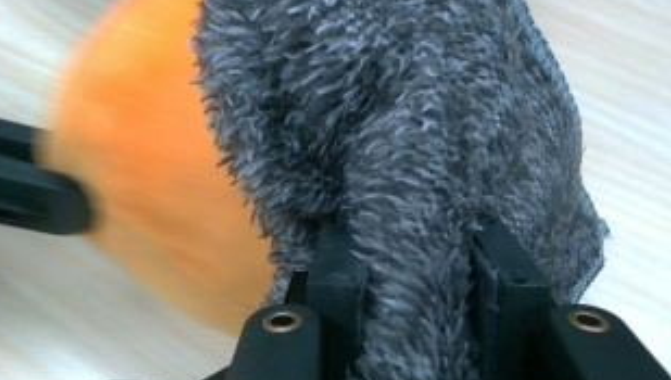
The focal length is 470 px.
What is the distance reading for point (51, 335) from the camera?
0.21 m

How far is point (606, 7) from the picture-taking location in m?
0.32

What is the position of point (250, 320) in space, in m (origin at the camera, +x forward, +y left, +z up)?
(0.070, 0.012, -0.019)

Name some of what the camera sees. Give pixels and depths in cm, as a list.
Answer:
- grey fuzzy cloth [398, 118]: 8.5 cm

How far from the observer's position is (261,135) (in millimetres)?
87

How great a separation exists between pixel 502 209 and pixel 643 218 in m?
0.19

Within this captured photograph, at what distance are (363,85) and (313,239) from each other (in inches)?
1.19

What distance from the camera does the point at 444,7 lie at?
0.297 ft

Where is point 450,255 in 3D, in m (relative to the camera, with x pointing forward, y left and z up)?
(0.080, -0.020, -0.011)

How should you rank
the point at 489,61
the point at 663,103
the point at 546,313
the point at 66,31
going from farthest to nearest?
the point at 66,31, the point at 663,103, the point at 489,61, the point at 546,313

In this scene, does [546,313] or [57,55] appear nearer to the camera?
[546,313]

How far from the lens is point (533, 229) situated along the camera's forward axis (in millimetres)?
96

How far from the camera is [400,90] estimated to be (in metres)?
0.09

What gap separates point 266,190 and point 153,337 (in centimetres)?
14.8

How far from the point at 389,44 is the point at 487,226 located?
3.8cm

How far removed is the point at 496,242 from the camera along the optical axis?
8.2cm

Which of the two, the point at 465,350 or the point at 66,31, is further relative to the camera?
the point at 66,31

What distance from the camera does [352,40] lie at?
0.09 m
